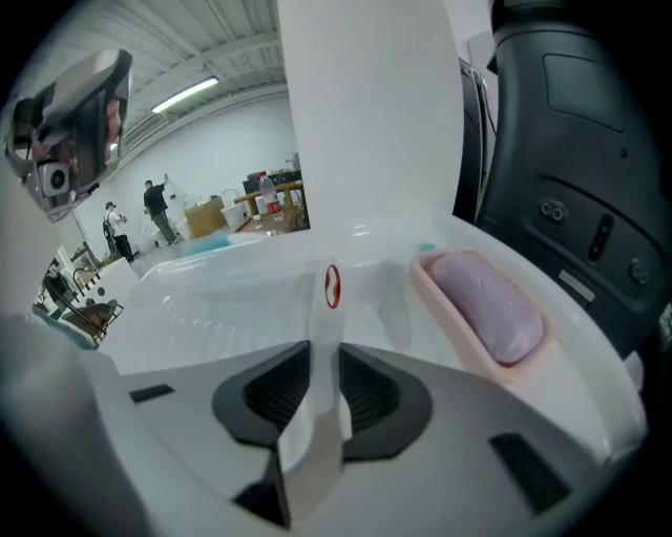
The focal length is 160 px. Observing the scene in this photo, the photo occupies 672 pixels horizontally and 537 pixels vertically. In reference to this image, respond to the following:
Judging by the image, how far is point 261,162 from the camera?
309.1 cm

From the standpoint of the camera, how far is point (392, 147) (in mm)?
168

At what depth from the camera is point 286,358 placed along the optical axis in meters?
0.08

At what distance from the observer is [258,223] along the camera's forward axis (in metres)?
0.75

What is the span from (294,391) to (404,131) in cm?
28.4

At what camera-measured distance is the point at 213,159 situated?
111.71 inches

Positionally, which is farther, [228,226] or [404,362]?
[228,226]

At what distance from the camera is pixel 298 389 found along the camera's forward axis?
8.8 cm

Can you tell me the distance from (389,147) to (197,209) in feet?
13.73

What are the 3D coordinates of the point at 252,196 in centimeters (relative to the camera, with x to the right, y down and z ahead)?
(-44.0, -40.5, 80.4)

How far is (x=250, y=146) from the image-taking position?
9.340 ft

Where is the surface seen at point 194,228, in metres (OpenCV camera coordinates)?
(-3.163, -0.934, 2.989)

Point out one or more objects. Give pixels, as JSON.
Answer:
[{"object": "black cabinet", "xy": [588, 189]}, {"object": "lilac bar", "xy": [489, 309]}, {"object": "squeegee", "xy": [328, 314]}, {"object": "pink tray", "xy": [424, 282]}, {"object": "glossy white tabletop", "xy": [209, 305]}]

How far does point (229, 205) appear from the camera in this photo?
3532 mm

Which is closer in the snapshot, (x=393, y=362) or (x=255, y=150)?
(x=393, y=362)

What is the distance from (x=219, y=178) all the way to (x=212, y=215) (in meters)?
0.95

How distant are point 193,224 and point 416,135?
14.347 feet

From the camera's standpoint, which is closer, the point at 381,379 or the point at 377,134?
the point at 381,379
